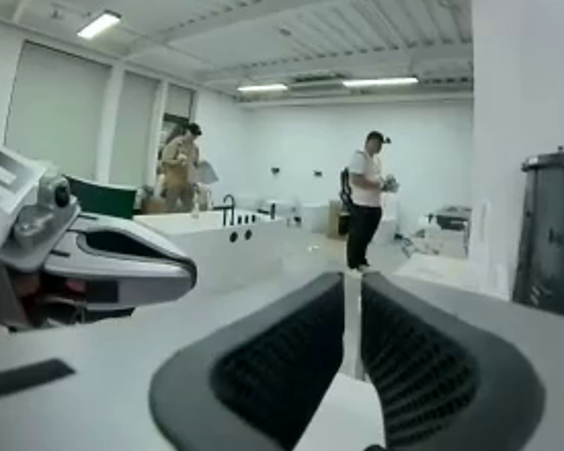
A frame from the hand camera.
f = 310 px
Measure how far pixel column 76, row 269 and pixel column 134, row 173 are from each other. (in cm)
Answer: About 583.1 centimeters apart.
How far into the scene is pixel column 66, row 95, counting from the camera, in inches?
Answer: 174.7 inches from the camera.
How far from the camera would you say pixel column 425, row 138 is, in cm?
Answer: 431.3 centimeters or so.
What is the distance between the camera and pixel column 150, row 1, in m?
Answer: Looks like 2.834 meters.
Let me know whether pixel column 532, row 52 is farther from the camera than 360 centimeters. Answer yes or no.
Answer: No.
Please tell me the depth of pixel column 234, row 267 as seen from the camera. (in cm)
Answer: Looks like 337.5 centimeters.
